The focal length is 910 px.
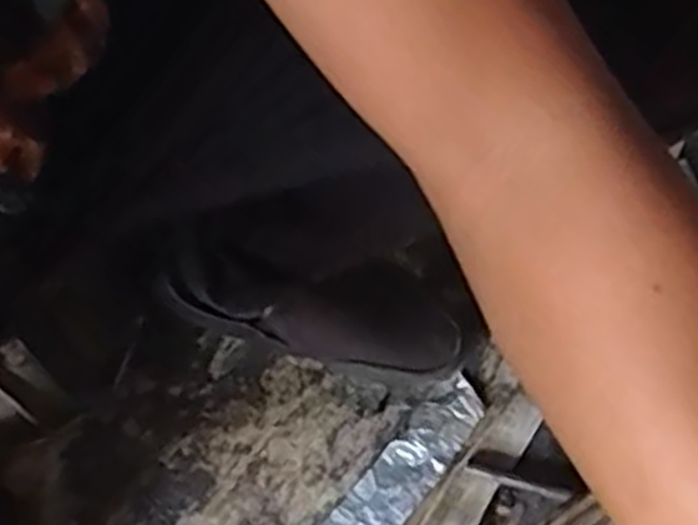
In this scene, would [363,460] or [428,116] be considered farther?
[363,460]

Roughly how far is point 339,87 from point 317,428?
503 mm

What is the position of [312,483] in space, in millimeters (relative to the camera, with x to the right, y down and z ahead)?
(-29, 175, 725)

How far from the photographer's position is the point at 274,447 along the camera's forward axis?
0.736m

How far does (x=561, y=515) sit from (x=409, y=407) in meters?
0.156

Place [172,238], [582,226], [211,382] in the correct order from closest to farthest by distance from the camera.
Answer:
[582,226]
[172,238]
[211,382]

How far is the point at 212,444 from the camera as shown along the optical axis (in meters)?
0.738

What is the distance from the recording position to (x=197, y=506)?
72.0 cm

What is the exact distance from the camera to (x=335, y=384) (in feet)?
2.469

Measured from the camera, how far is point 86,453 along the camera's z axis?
2.420 ft

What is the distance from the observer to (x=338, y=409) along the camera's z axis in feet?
2.448

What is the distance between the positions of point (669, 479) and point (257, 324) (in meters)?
0.462

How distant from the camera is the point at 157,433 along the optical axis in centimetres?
74.1

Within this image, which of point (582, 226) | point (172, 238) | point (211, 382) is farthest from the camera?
point (211, 382)

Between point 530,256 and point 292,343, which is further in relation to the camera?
point 292,343

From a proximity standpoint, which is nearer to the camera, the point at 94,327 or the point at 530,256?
the point at 530,256

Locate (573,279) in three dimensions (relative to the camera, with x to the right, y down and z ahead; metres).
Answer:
(0.067, 0.005, 0.270)

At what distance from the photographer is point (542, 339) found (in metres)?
0.283

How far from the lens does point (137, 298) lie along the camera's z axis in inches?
30.08

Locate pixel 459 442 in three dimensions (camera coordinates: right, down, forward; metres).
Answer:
(0.089, 0.144, 0.729)

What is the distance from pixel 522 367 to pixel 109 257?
20.37 inches

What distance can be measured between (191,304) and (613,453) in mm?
483
